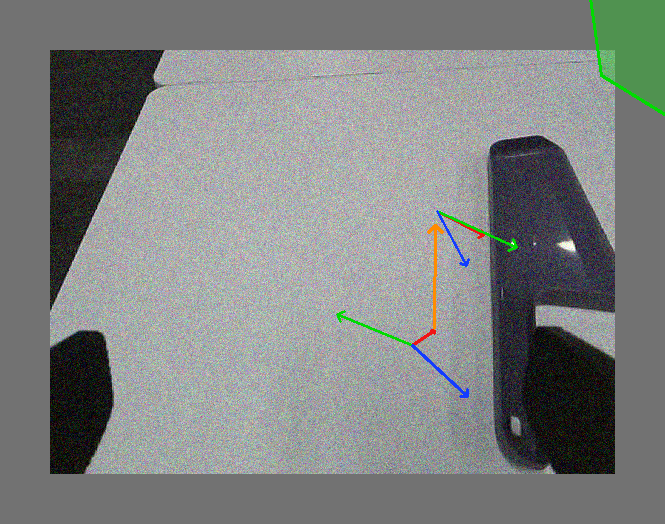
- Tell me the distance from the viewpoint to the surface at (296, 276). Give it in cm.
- 47.0 cm
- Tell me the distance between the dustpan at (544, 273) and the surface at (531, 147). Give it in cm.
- 15.5 cm
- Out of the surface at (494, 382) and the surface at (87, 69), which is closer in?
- The surface at (494, 382)
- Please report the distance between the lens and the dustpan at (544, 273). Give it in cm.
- 45.2 cm
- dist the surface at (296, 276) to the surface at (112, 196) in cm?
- 22.7 cm
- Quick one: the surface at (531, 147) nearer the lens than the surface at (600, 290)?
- Nope
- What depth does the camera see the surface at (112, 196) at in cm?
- 54.1 cm
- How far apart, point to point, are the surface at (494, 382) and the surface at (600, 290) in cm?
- 12.6 cm
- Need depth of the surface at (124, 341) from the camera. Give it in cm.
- 43.7 cm
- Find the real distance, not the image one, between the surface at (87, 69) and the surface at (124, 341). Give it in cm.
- 202.4 cm
